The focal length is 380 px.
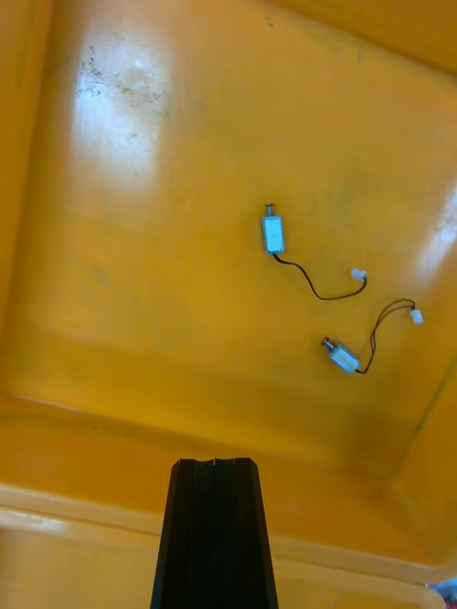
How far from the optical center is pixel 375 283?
0.786 ft

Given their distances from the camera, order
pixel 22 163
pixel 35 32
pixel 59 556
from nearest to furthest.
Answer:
pixel 35 32, pixel 22 163, pixel 59 556

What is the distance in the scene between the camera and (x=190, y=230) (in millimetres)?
224

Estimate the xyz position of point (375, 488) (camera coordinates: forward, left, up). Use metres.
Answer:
(0.281, -0.119, -0.147)

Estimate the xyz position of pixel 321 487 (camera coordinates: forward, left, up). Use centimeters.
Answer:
(26.6, -7.3, -13.8)

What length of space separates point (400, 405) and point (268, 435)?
3.84 inches

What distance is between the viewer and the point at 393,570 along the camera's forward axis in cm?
23.0

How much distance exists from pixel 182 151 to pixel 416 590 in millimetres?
307

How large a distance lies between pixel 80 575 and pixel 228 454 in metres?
0.171

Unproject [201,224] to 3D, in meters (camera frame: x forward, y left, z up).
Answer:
(0.223, 0.011, 0.042)

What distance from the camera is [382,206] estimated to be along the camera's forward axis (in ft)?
0.737

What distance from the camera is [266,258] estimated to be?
0.231 metres

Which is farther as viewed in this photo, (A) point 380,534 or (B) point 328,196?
(A) point 380,534

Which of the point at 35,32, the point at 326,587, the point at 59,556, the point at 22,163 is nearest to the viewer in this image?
the point at 35,32

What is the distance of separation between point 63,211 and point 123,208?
3.5cm

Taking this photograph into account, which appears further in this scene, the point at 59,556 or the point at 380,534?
the point at 59,556

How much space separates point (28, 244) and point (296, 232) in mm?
161

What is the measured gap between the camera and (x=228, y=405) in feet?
0.860

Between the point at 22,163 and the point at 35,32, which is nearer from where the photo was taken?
the point at 35,32

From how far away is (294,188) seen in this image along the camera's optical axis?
0.219 metres

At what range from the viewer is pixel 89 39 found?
190 mm

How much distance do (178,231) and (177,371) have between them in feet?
0.308

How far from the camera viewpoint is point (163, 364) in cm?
25.0
